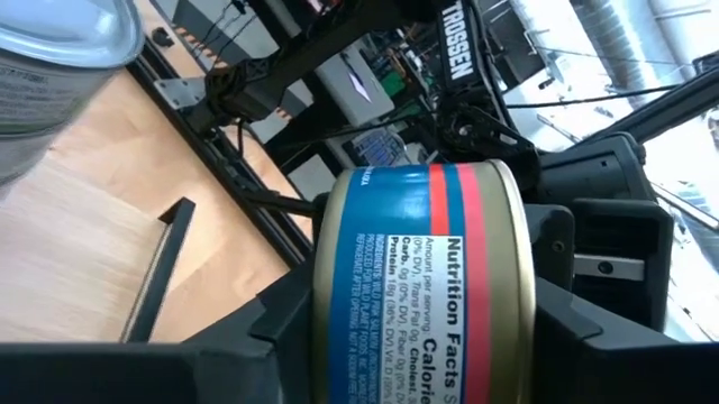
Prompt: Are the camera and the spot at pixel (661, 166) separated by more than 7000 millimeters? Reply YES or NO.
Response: NO.

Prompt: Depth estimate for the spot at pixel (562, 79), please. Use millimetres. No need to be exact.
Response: 4076 millimeters.

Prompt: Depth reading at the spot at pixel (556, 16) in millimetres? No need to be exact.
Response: 4004 millimeters.

